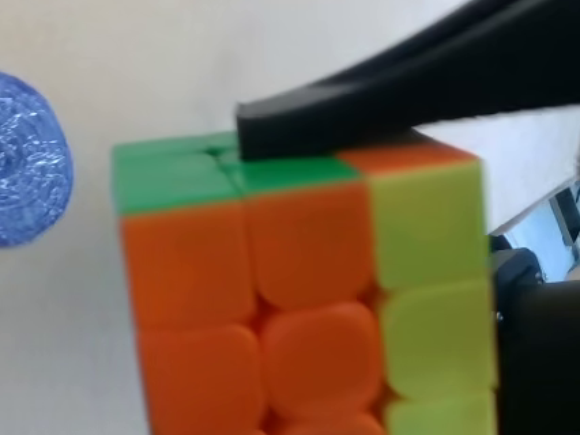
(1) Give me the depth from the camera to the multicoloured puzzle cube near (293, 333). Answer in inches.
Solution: 5.3 in.
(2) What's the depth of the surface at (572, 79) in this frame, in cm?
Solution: 14.3 cm.
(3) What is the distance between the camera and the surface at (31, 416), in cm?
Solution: 41.3 cm.
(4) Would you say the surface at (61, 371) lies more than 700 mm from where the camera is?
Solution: No.
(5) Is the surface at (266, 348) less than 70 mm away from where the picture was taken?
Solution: No.
